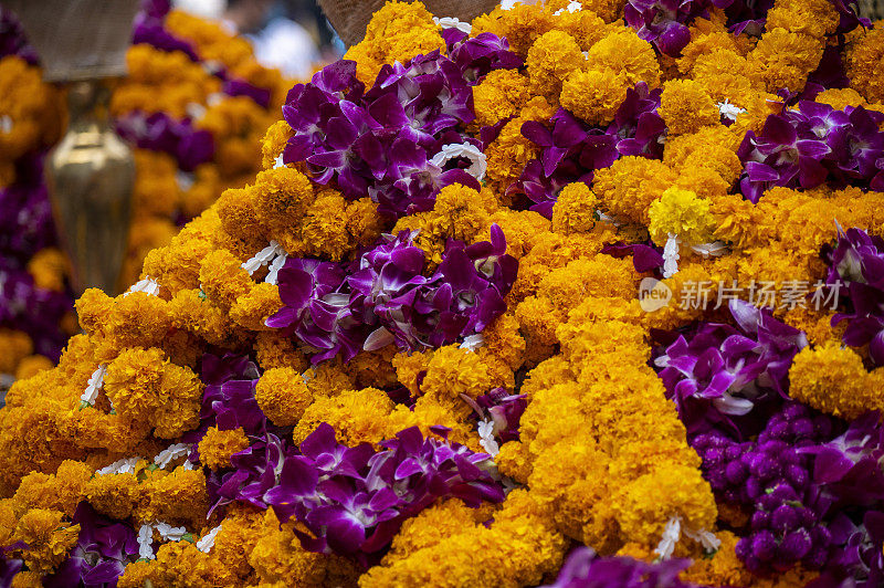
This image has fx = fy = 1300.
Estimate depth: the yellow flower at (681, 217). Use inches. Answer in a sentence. The yellow flower at (681, 217) has a depth from the camera of 37.1 inches.
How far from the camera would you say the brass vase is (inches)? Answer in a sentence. From the lens, the brass vase is about 57.9 inches away.
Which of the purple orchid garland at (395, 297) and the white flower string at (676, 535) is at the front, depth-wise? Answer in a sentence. Between the purple orchid garland at (395, 297) and the white flower string at (676, 535), the one closer to the camera is the white flower string.
